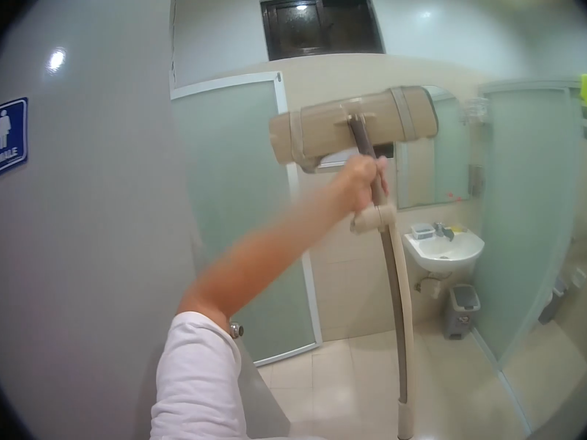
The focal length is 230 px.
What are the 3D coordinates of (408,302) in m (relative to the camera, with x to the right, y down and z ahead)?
(0.171, 0.125, 0.292)

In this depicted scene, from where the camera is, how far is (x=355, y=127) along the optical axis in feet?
1.155

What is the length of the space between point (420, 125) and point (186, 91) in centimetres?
89.7

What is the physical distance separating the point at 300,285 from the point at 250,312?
1.118ft

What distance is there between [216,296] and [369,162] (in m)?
0.261

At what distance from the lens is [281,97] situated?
0.991m

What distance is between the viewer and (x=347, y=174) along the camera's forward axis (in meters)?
0.283

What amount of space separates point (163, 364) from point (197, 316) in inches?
2.82

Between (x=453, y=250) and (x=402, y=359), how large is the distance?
1.173m

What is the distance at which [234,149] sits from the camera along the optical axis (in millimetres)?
969

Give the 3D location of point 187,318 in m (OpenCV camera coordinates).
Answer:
(-0.121, 0.110, 0.217)

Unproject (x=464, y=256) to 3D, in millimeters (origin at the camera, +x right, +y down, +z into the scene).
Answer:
(1043, 223, 1087)

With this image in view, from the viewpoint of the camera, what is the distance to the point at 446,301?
4.508ft

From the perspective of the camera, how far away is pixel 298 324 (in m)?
1.435

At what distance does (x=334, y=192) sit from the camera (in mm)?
279

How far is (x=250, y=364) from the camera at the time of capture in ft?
2.367

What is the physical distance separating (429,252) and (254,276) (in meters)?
1.238

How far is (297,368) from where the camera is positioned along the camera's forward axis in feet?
4.773
